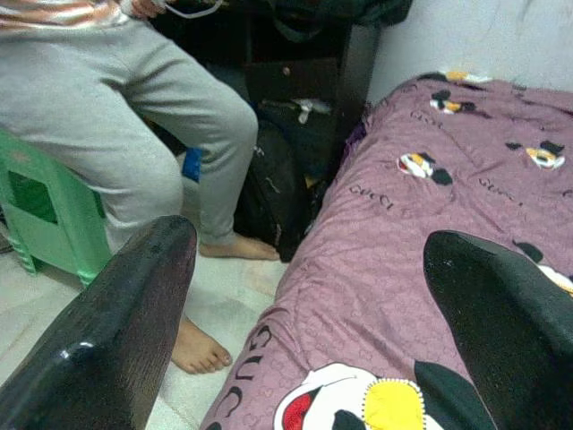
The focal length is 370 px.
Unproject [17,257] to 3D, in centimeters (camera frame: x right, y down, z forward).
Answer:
(-80.9, 13.0, 110.1)

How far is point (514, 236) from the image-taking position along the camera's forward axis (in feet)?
2.08

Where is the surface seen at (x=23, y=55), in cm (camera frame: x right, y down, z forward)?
(-43.4, -26.3, 60.6)

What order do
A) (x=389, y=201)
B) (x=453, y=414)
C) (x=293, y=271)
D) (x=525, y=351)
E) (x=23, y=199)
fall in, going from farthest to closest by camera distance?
1. (x=23, y=199)
2. (x=389, y=201)
3. (x=293, y=271)
4. (x=453, y=414)
5. (x=525, y=351)

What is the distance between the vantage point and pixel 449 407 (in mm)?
389

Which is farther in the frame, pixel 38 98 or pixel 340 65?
pixel 340 65

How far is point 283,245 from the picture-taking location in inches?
45.60

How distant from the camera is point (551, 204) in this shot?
0.72m

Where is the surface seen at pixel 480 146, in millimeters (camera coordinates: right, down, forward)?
(476, -167, 894)

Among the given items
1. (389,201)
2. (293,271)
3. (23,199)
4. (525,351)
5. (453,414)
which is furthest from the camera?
(23,199)

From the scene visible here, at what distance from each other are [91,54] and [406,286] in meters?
0.68

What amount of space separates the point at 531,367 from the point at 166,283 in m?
0.07

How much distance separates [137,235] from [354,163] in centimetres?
79.4

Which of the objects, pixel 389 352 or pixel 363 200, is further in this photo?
pixel 363 200

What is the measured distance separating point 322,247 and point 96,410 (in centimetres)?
54.0

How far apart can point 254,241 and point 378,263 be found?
2.102 ft

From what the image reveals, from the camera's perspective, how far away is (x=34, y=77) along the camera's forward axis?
601 mm

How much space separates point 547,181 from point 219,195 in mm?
763

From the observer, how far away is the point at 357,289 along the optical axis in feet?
1.70

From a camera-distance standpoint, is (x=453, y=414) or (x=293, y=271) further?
(x=293, y=271)

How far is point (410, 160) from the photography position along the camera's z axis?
80.7 centimetres

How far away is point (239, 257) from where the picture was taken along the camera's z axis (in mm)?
1149

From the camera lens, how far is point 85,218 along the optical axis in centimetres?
85.7
